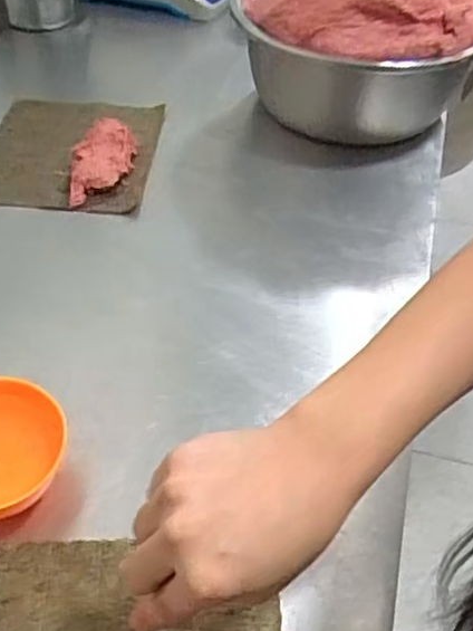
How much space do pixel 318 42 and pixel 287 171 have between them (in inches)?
5.12

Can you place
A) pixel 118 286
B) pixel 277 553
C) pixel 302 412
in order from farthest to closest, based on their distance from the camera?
1. pixel 118 286
2. pixel 302 412
3. pixel 277 553

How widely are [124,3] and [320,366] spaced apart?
0.703m

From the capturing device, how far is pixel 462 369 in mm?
332

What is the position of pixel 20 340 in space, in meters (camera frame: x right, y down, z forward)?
(-0.186, 0.021, 0.578)

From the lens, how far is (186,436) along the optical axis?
0.515 meters

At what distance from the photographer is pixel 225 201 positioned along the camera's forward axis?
712 mm

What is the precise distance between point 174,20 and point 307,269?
561 mm

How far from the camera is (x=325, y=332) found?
0.590 metres

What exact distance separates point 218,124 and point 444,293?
0.506m

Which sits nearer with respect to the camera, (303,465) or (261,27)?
(303,465)

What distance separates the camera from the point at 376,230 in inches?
26.74

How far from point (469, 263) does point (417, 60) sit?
37.3 cm

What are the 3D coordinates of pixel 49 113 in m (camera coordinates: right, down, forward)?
(-0.217, -0.234, 0.787)

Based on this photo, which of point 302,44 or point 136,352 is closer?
point 136,352

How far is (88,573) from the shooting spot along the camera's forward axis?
433 millimetres

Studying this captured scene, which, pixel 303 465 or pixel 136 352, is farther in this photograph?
pixel 136 352

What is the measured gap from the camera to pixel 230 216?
0.697 m

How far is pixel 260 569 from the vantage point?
28.9cm

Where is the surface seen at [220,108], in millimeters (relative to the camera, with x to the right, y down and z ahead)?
(-20, -247, 830)

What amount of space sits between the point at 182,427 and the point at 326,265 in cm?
22.1

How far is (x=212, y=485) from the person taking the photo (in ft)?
0.987

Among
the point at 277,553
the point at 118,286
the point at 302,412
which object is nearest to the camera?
the point at 277,553
